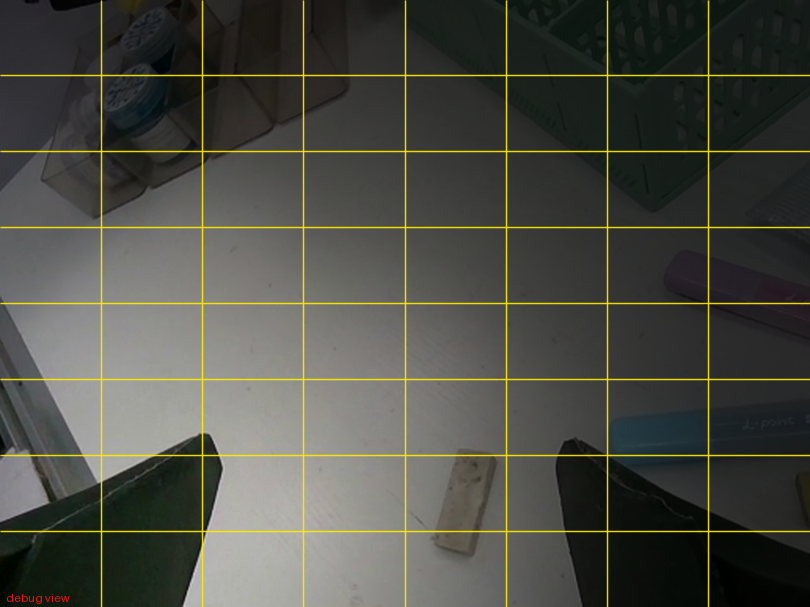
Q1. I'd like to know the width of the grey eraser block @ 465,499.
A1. 2.2 centimetres

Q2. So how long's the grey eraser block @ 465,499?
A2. 5.5 centimetres

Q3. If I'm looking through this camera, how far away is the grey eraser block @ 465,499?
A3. 32.5 centimetres

